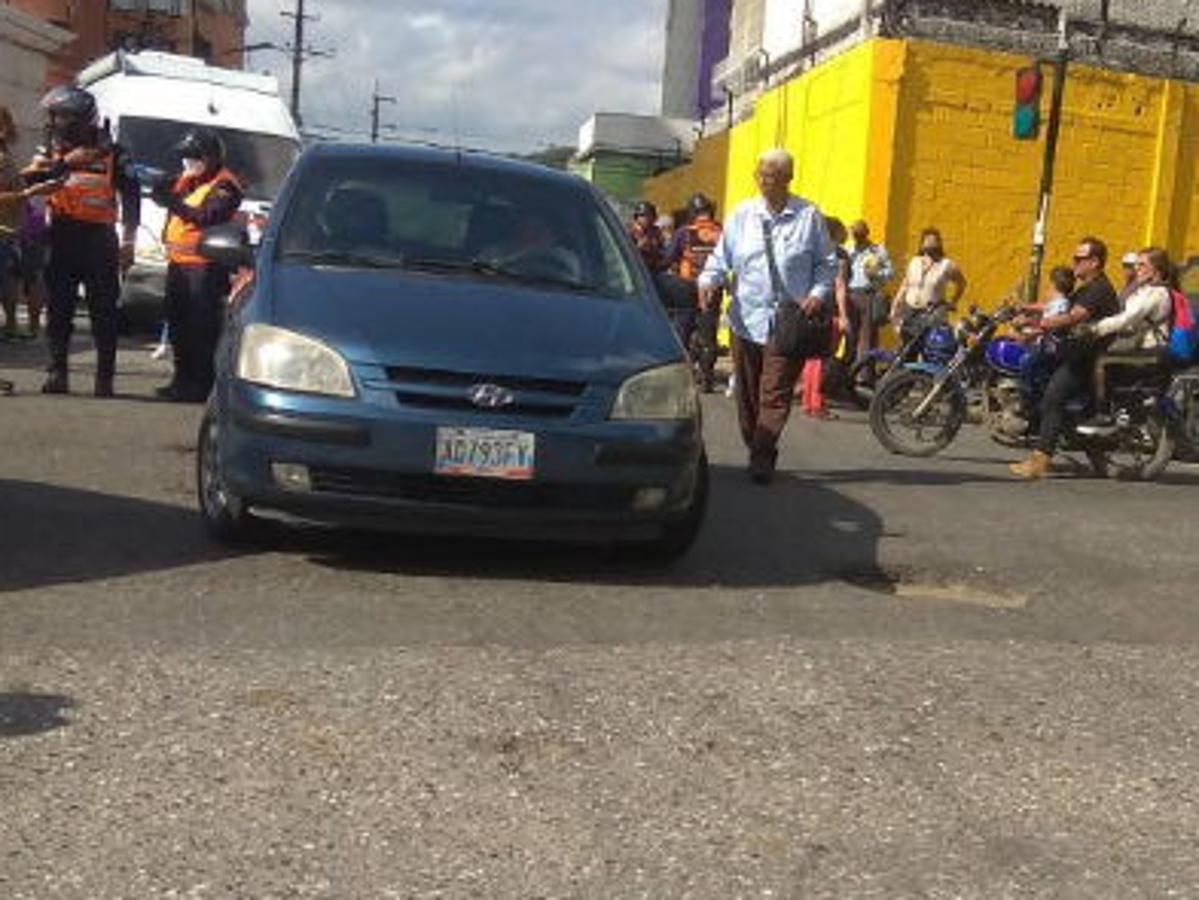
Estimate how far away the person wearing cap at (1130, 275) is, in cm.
1119.5
